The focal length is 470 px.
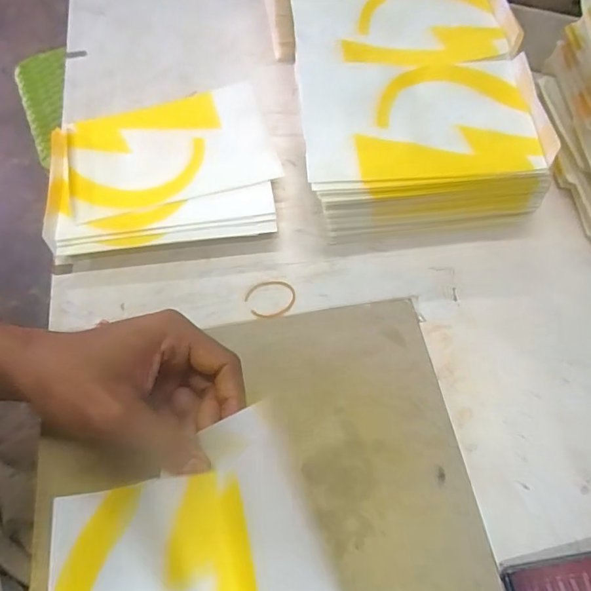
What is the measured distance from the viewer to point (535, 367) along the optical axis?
355 millimetres

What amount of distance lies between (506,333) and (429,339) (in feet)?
0.204

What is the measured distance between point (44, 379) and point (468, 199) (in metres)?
0.316

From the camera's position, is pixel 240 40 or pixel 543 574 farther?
pixel 240 40

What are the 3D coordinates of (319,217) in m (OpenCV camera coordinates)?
(0.021, -0.069, 0.416)

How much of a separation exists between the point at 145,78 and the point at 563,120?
0.425 metres

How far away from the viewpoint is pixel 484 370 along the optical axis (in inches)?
13.92

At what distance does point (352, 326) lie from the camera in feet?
1.204

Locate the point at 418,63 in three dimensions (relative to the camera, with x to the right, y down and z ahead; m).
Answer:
(0.102, -0.192, 0.390)

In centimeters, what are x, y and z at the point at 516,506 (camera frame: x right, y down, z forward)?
(14.6, 13.9, 31.1)

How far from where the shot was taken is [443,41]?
0.402 m

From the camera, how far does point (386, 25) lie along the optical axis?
16.68 inches

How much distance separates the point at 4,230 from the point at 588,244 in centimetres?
132.9

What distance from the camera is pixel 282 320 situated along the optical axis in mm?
368

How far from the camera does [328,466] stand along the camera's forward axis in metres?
0.316

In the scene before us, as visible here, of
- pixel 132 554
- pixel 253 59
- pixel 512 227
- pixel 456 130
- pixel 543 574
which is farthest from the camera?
pixel 253 59

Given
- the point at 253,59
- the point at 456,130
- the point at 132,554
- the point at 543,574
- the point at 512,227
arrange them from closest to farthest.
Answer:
the point at 132,554 < the point at 543,574 < the point at 456,130 < the point at 512,227 < the point at 253,59

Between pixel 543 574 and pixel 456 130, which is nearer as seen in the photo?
pixel 543 574

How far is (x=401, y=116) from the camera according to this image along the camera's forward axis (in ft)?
1.203

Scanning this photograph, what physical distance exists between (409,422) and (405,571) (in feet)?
0.301

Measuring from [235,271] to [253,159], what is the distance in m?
0.099

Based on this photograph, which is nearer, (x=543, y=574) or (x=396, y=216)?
(x=543, y=574)

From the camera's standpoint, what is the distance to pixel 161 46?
1.749 feet
